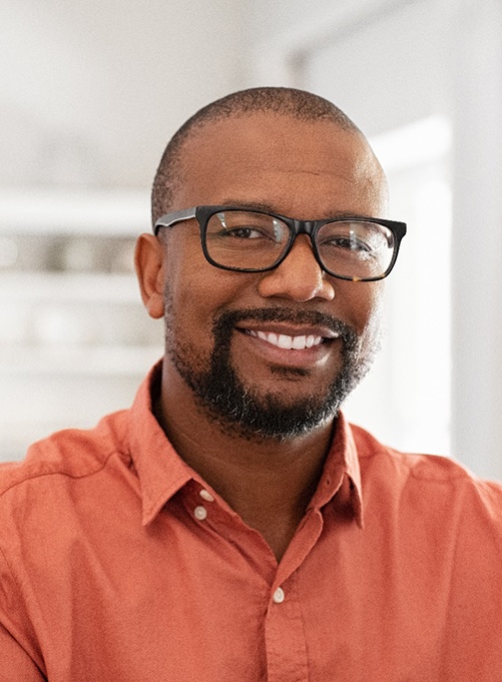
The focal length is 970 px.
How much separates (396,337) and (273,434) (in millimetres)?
2079

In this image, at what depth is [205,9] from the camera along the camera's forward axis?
4129 mm

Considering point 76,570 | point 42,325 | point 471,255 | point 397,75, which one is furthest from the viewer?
point 42,325

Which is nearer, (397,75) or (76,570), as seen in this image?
(76,570)

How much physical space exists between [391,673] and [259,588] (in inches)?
7.9

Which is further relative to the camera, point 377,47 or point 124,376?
point 124,376

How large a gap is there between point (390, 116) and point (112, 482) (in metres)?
2.13

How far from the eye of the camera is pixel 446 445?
3.12m

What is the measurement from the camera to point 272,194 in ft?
4.13

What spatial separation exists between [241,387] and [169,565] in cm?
24

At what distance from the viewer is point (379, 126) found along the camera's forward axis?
10.3 ft

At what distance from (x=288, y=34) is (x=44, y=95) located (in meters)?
1.06

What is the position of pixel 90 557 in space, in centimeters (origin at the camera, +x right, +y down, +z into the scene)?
(-20, 27, 118)

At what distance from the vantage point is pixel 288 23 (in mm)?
3627

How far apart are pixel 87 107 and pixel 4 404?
49.9 inches

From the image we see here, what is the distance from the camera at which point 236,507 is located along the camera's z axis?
134cm

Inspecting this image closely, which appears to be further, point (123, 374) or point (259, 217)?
point (123, 374)

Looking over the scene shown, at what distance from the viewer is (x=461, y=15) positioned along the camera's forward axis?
2.63 m

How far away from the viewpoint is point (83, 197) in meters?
3.76

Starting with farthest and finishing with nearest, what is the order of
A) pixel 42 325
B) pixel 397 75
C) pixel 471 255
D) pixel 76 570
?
pixel 42 325 → pixel 397 75 → pixel 471 255 → pixel 76 570

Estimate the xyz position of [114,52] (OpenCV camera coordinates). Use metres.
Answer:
(-0.57, -1.20, 4.03)

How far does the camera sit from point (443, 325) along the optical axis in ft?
10.3

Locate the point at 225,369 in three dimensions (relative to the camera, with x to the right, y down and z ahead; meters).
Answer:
(-0.03, 0.04, 1.27)
